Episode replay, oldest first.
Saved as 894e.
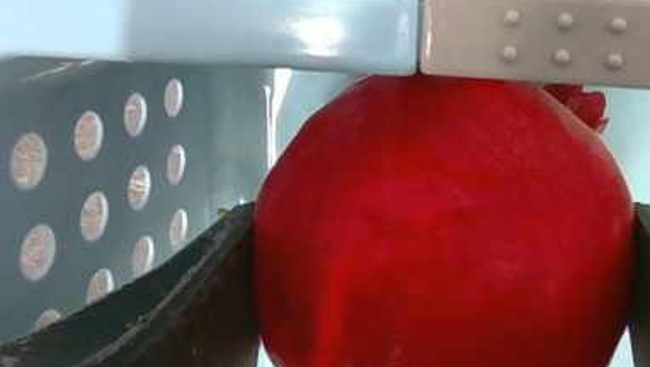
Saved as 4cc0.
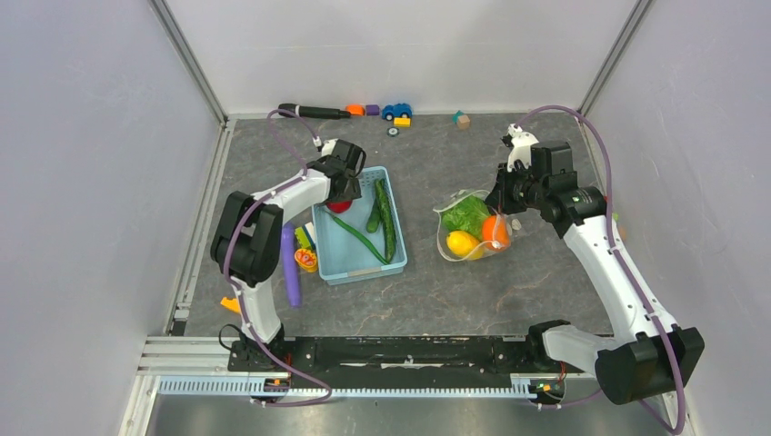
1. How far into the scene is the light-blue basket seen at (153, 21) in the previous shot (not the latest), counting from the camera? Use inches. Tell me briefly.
Estimated at 3.7 in.
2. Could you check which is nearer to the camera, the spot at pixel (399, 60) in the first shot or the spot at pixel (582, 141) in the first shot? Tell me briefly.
That's the spot at pixel (399, 60) in the first shot.
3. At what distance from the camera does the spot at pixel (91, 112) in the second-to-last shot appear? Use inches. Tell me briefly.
Around 5.3 in.
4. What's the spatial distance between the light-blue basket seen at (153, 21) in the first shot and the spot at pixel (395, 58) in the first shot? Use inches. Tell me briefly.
I'd say 1.2 in.
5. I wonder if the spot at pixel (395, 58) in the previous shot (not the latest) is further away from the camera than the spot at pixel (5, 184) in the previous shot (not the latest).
no
